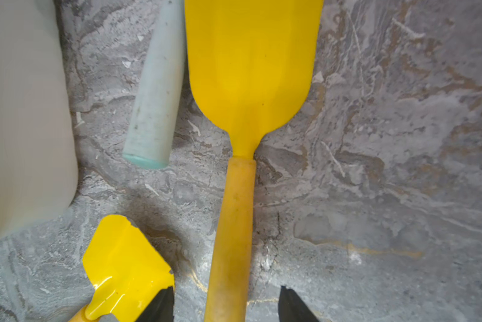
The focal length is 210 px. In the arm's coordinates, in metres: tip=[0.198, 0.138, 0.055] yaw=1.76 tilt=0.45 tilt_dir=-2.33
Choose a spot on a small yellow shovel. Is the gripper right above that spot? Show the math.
Small yellow shovel: at (128, 271)
Spot straight below the gripper: (241, 270)
Gap right in the image ≈ -0.095 m
Gap up in the image ≈ -0.022 m
Image right, in the arm's axes = (cos(yaw), sin(yaw)) = (cos(1.76), sin(1.76)) = (-0.188, 0.982)
Image up, in the arm's axes = (-sin(yaw), cos(yaw)) = (-0.982, -0.188)
Move = gap right * image right + gap up * image up = -0.095 * (-0.188, 0.982) + (-0.022) * (-0.982, -0.188) = (0.039, -0.089) m
New position = tip + move = (0.198, 0.138) + (0.039, -0.089) = (0.237, 0.049) m
Distance to move = sqrt(0.039^2 + (-0.089)^2) = 0.097 m
Lined up (within 0.02 m)? 0.097 >= 0.02, so no
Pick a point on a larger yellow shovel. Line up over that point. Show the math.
Larger yellow shovel: at (251, 40)
Spot straight below the gripper: (241, 270)
Gap right in the image ≈ 0.002 m
Gap up in the image ≈ 0.123 m
Image right, in the arm's axes = (cos(yaw), sin(yaw)) = (cos(1.76), sin(1.76)) = (-0.188, 0.982)
Image up, in the arm's axes = (-sin(yaw), cos(yaw)) = (-0.982, -0.188)
Move = gap right * image right + gap up * image up = 0.002 * (-0.188, 0.982) + 0.123 * (-0.982, -0.188) = (-0.121, -0.021) m
New position = tip + move = (0.198, 0.138) + (-0.121, -0.021) = (0.077, 0.117) m
Distance to move = sqrt((-0.121)^2 + (-0.021)^2) = 0.123 m
Lined up to begin with (within 0.02 m)? 0.123 >= 0.02, so no
